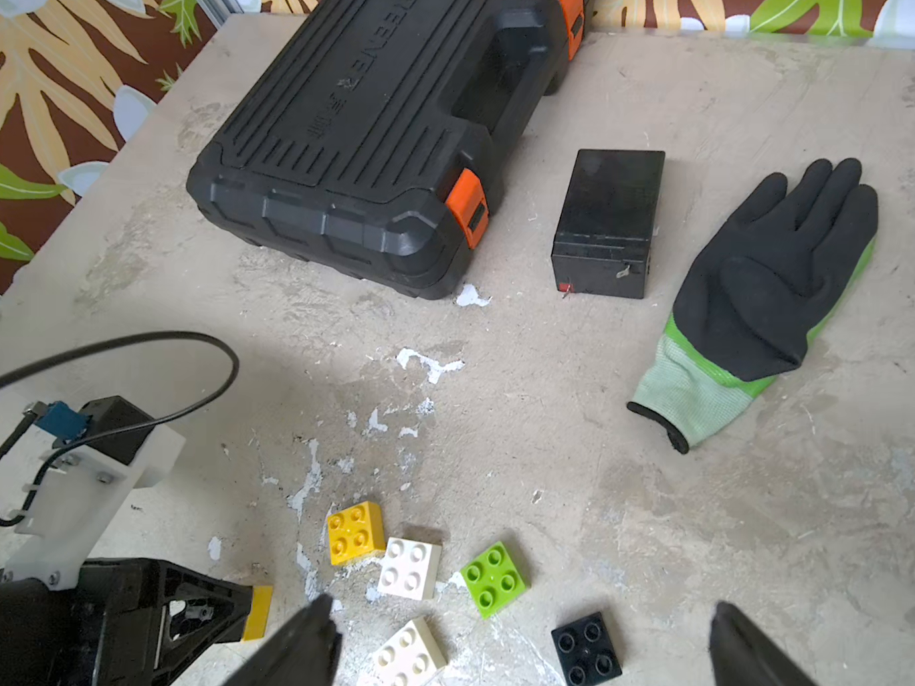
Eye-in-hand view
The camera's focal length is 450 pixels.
(1) Which item is narrower across in real life, the loose black square brick @ <587, 651> or the black-and-green work glove?
Options: the black-and-green work glove | the loose black square brick
Solution: the loose black square brick
(2) From the loose black square brick @ <587, 651>, in which camera directions and by how much does the white square brick @ <408, 567> lie? Left/right, up/down, forward/back please.
Options: right: 4 inches; down: 1 inch; forward: 1 inch | left: 4 inches; up: 1 inch; forward: 1 inch | right: 4 inches; up: 1 inch; forward: 1 inch | left: 4 inches; down: 1 inch; forward: 1 inch
Solution: left: 4 inches; up: 1 inch; forward: 1 inch
(3) Is the lime green square brick @ <495, 578> narrow enough to fit between fingers with a 0.6 inches opening?
Options: Yes | No
Solution: No
